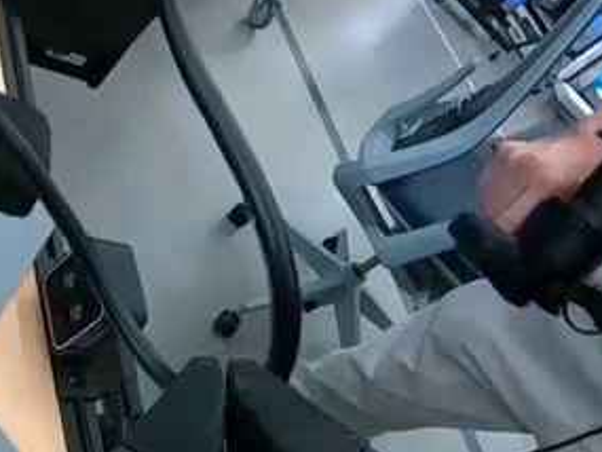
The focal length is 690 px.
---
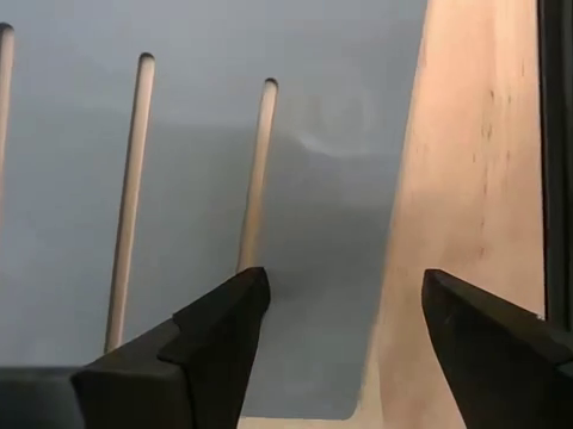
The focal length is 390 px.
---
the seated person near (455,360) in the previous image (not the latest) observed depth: 3 feet
